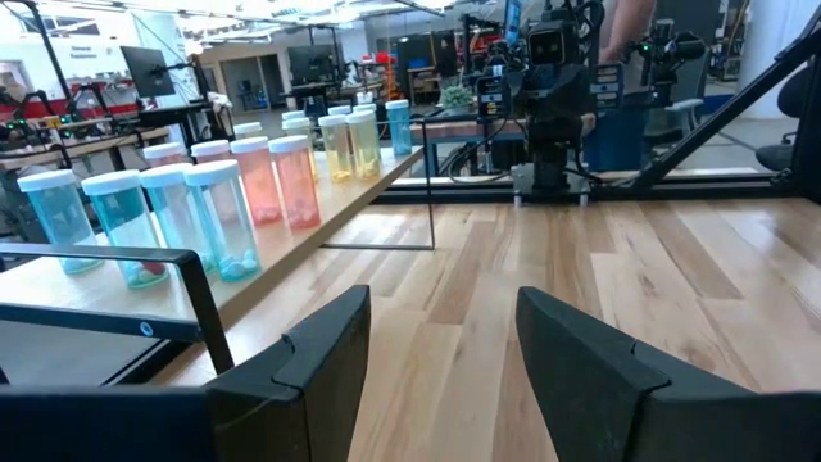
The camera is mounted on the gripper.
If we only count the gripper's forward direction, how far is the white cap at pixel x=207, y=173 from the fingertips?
4.2 inches
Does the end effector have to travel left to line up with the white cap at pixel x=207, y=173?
yes
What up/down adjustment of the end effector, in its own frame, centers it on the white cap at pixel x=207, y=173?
up 0.5 inches
